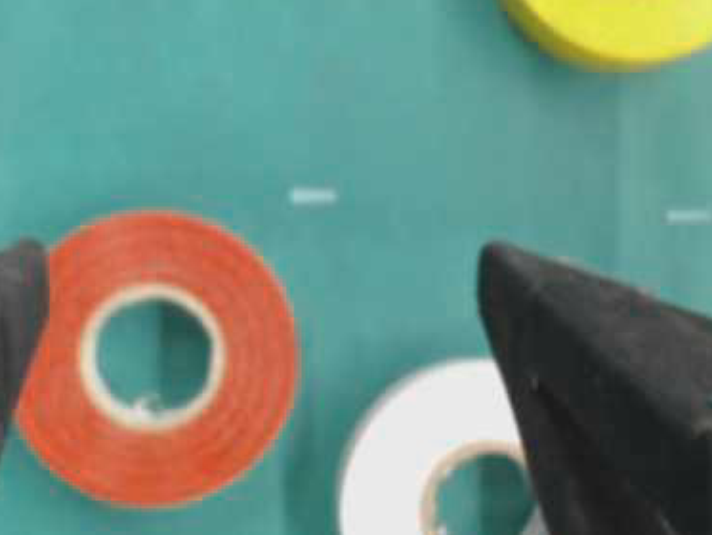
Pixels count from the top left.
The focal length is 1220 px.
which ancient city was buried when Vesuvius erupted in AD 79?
Pompeii was buried by the eruption of Vesuvius in AD 79.

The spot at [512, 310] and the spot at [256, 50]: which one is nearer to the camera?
The spot at [512, 310].

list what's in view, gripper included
orange-red tape roll, white tape roll, yellow round object, dark gripper fingers, teal surface with white dashes

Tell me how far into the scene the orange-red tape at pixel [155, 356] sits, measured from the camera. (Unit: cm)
Approximately 32.5 cm.

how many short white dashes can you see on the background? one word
Two

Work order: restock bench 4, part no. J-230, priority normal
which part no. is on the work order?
J-230

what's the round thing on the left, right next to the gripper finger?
It's a roll of orange-red tape.

